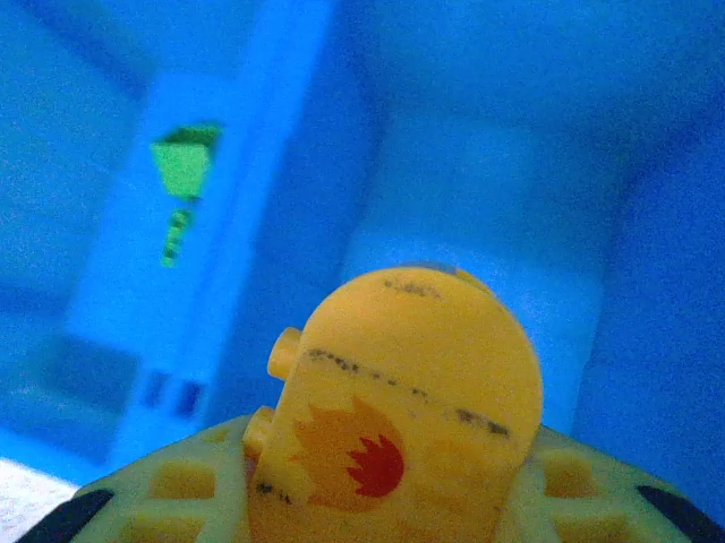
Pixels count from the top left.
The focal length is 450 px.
Between the green lego near [184, 169] and the yellow lego near [408, 396], what's the distance? A rough figure will do. Say it as you would aloud. Answer: Twenty-one centimetres
does the yellow lego near [408, 396] sit further than 8.9 centimetres away from the lens Answer: No
So how far away from us is the green lego near [184, 169] in this picture? A rough figure will do. Say it as you would aloud. Answer: Twenty-three centimetres
Is pixel [554, 82] nearer than 26 centimetres to the camera or not? Answer: Yes
Along the viewing direction, how far away is pixel [522, 123]? A rough figure will do. Say it as you would aloud. Answer: Twenty-three centimetres
Which sits in front relative to the camera, pixel [69, 430] or pixel [114, 187]? Answer: Pixel [69, 430]
